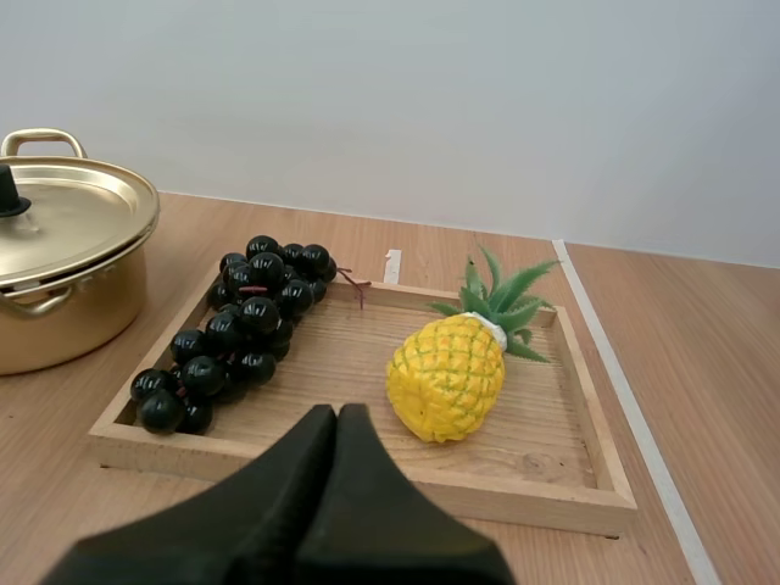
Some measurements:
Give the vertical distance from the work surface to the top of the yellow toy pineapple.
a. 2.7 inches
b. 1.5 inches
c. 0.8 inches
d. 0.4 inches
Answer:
a
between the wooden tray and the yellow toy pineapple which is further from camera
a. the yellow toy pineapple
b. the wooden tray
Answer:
b
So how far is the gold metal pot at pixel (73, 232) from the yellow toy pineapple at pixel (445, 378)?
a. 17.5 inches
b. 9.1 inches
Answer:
b
